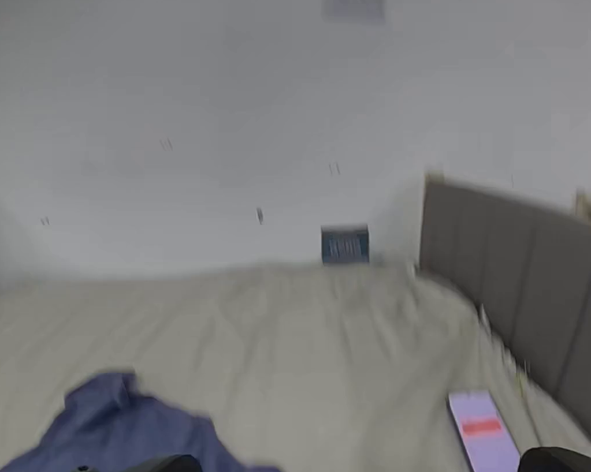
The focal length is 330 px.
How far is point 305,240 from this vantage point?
1224 millimetres

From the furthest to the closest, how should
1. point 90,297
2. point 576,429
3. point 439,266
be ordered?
1. point 90,297
2. point 439,266
3. point 576,429

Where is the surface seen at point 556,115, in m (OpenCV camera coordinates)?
(1.072, -0.595, 1.067)

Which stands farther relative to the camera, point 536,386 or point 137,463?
point 536,386

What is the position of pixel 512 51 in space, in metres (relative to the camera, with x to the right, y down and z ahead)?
(0.811, -0.812, 1.025)

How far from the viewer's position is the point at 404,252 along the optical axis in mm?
1225

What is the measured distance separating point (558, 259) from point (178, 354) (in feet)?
2.404

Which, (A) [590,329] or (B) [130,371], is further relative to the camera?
(B) [130,371]

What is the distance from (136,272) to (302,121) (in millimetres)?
854

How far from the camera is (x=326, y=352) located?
61.3 cm

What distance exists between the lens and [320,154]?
116.0 cm

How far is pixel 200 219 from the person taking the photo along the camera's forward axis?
3.973ft

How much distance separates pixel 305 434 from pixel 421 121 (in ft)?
3.607

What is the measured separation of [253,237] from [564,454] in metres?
1.196

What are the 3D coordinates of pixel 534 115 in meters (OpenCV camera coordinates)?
(0.943, -0.562, 1.077)

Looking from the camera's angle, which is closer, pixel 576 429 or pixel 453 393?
pixel 576 429

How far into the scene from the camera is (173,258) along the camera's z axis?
1.239 m

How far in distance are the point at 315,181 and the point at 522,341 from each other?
87.6cm

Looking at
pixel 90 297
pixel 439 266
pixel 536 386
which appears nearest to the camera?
pixel 536 386

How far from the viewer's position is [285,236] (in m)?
1.221

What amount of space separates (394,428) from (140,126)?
4.085ft

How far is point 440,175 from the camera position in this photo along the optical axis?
1.076 metres

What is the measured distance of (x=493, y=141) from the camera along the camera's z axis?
3.662 ft
